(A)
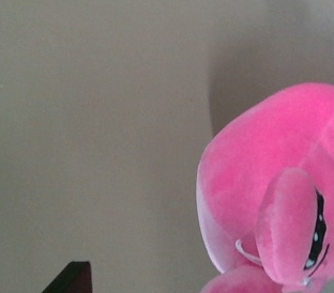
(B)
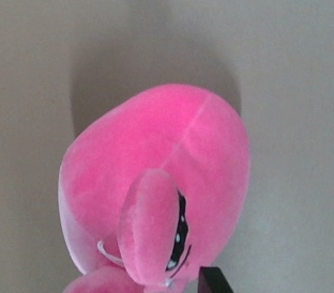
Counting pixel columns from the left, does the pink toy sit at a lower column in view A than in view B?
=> no
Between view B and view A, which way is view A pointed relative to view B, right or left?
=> left
